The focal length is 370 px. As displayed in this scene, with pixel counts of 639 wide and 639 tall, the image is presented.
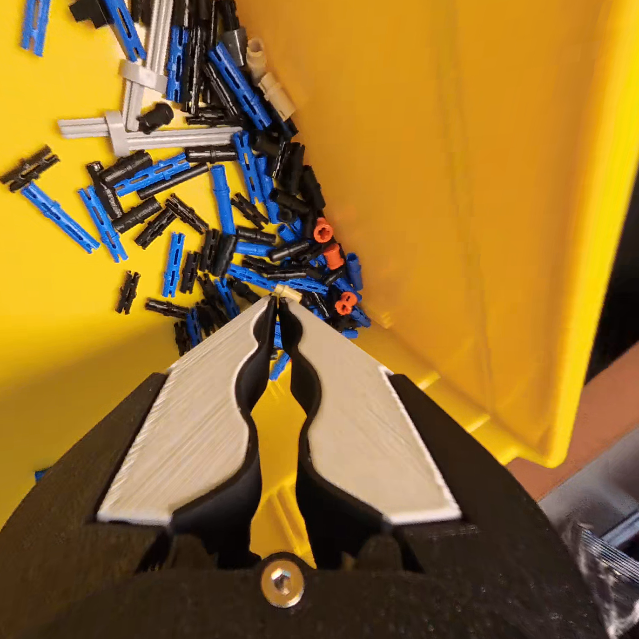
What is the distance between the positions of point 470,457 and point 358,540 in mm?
28

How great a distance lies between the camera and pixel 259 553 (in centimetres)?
14.8

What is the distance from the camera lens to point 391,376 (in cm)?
9.8

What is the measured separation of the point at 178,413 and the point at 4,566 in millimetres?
38

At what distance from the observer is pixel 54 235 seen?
110 mm

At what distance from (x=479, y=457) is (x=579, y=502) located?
0.279 metres

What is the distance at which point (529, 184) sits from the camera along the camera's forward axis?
0.224ft

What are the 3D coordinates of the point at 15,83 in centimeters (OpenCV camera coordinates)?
(-7.7, -5.9, 9.1)

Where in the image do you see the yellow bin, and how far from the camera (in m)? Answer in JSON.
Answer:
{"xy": [464, 137], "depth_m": 0.073}

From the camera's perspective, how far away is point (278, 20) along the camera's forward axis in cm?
9.4

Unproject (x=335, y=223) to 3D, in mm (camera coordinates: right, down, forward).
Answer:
(5, -36, 148)

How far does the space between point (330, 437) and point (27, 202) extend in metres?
0.108

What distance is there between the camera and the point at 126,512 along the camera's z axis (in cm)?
5.9

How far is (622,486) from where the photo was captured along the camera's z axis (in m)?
0.341

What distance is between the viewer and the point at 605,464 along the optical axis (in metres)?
0.245

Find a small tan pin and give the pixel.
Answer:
[290, 293]
